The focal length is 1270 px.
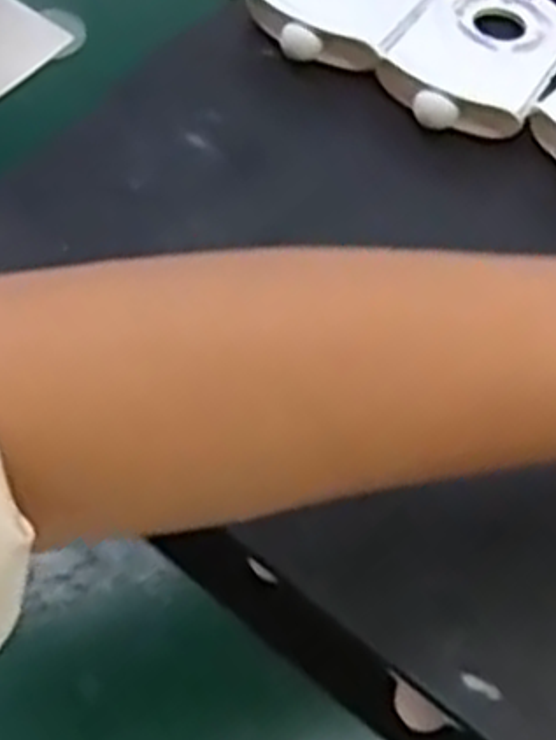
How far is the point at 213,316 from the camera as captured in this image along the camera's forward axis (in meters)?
0.283

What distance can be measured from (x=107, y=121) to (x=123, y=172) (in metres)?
0.024

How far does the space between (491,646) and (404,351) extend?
0.386 ft

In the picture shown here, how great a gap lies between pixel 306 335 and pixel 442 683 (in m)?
0.127

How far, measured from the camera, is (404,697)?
378mm

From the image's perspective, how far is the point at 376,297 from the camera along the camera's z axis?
0.292m

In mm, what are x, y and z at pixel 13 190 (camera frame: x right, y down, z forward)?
(-96, -65, 456)

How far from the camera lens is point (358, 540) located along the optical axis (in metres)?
0.377

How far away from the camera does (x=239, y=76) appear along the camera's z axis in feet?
1.584

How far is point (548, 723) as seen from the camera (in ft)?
1.177

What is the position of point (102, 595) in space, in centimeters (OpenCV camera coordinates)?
(-5.4, 6.8, 40.5)

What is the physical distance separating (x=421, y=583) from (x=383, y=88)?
0.194 metres

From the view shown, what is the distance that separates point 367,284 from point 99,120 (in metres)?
0.204

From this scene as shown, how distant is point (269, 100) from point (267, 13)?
3.7cm

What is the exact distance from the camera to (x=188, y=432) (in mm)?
286

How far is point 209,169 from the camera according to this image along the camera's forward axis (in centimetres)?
46.1

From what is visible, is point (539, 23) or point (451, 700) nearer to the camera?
point (451, 700)

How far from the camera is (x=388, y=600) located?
1.213 feet

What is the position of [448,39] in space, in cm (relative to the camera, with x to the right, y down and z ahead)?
(6.6, -12.8, 48.0)

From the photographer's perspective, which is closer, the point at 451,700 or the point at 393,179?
the point at 451,700
